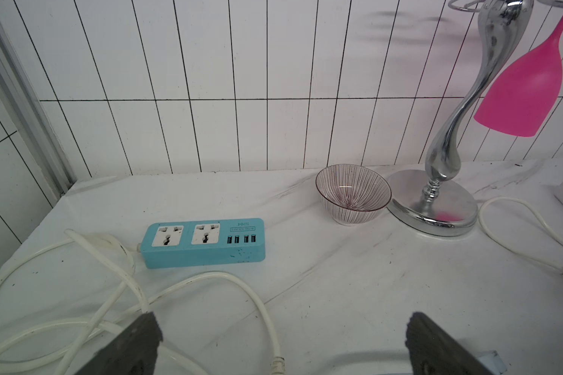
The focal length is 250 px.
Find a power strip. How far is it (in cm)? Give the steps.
Location: (178, 244)
Edge pixels: (139, 246), (264, 239)
Span in pixels = √((264 − 139)² + (246 − 239)²) = 125 px
Real span ≈ 15.5 cm
Depth = focal length × real span ÷ span in pixels = 250 × 15.5 ÷ 125 = 31.0 cm
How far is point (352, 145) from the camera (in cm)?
51.3
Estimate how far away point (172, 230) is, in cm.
33.5
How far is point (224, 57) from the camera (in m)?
0.40
